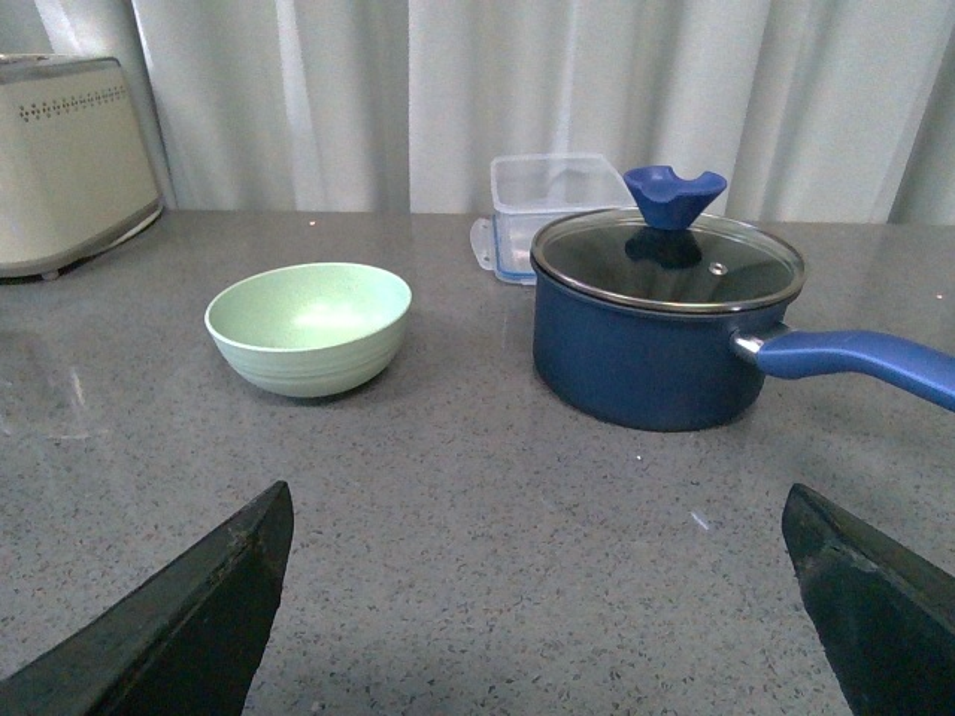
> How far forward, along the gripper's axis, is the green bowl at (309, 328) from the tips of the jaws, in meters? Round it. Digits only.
0.33
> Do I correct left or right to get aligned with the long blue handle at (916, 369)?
right
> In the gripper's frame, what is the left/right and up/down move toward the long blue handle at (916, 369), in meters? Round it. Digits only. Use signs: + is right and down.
(0.18, 0.06)
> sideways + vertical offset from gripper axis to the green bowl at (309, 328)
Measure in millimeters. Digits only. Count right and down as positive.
(-137, 132)
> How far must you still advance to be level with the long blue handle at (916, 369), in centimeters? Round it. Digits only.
14
